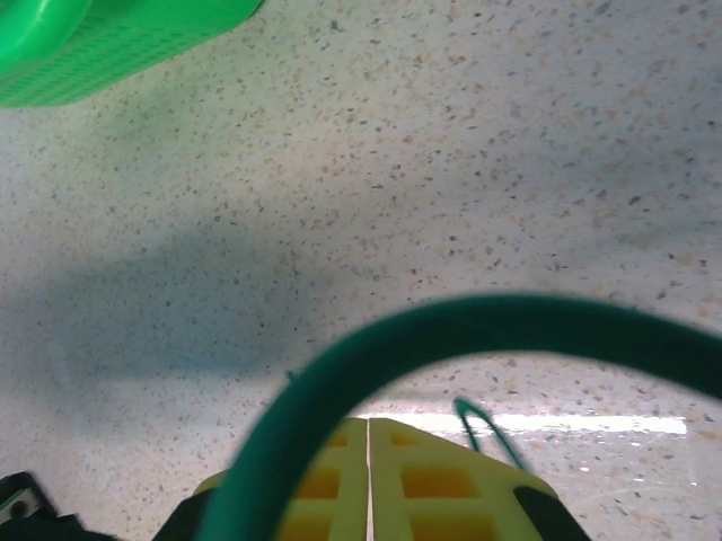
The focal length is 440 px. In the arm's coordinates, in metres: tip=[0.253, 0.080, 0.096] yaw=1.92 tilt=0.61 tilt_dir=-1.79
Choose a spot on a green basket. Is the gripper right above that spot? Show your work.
Green basket: pixel (79, 56)
Going straight down, the gripper lands at: (485, 335)
Gap right in the picture ~ -0.151 m
Gap up in the picture ~ 0.110 m
Picture right, in the arm's axes = (cos(yaw), sin(yaw)) = (cos(1.92), sin(1.92)) = (-0.342, 0.940)
Picture up, in the arm's axes = (-sin(yaw), cos(yaw)) = (-0.940, -0.342)
Move = gap right * picture right + gap up * picture up = -0.151 * (-0.342, 0.940) + 0.110 * (-0.940, -0.342) = (-0.052, -0.180) m
Target = tip + move = (0.253, 0.080) + (-0.052, -0.180) = (0.201, -0.100) m
Distance to move = sqrt((-0.052)**2 + (-0.180)**2) = 0.187 m
Lined up (within 0.02 m)? 0.187 >= 0.02, so no
